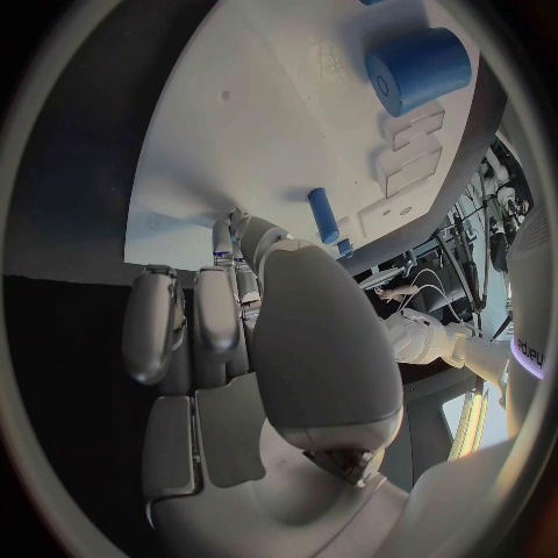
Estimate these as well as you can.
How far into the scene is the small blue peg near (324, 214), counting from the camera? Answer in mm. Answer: Close to 120 mm.
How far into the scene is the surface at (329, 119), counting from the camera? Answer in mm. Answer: Close to 78 mm.
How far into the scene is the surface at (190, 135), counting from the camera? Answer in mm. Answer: Close to 68 mm.
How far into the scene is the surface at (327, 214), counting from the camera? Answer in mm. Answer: Close to 120 mm.
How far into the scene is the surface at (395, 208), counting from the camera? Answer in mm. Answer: Close to 190 mm.
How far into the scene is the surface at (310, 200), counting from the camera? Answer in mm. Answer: Close to 129 mm.
